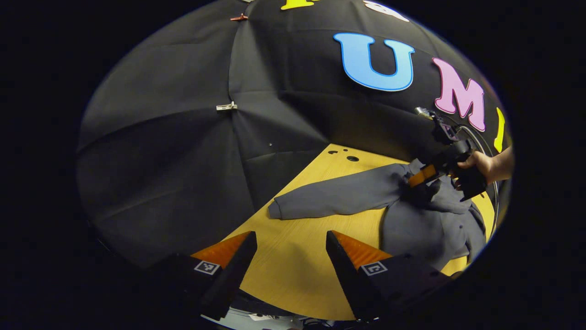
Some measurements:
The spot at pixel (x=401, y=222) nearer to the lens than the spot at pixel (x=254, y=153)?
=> yes
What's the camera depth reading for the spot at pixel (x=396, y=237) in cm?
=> 22.6 centimeters
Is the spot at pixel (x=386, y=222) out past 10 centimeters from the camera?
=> yes
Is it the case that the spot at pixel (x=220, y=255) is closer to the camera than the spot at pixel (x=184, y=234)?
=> yes
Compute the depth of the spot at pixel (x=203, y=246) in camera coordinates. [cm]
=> 54.0 centimeters
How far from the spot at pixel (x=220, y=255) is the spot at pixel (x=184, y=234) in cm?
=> 62.9 centimeters
